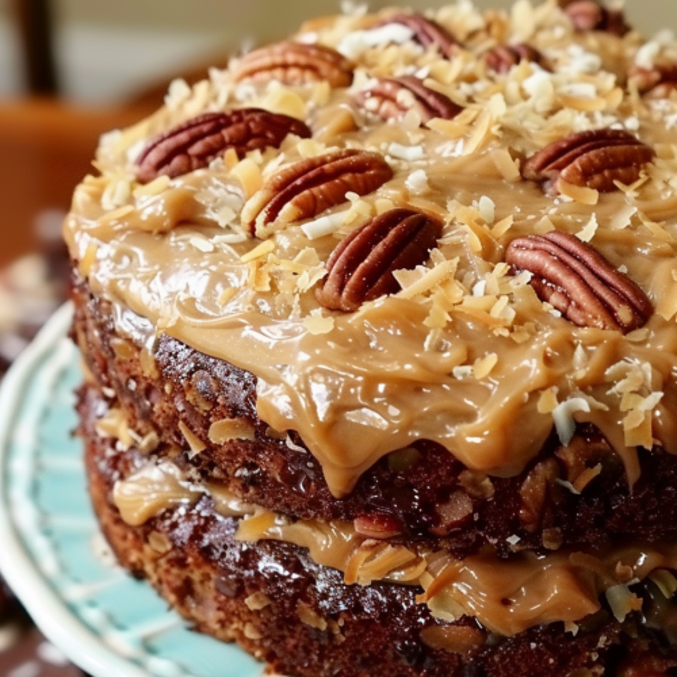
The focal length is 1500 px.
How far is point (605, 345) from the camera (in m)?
0.229
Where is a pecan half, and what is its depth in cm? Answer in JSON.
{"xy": [214, 140], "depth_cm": 27.3}
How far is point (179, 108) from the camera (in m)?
0.301
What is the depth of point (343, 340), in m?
0.232
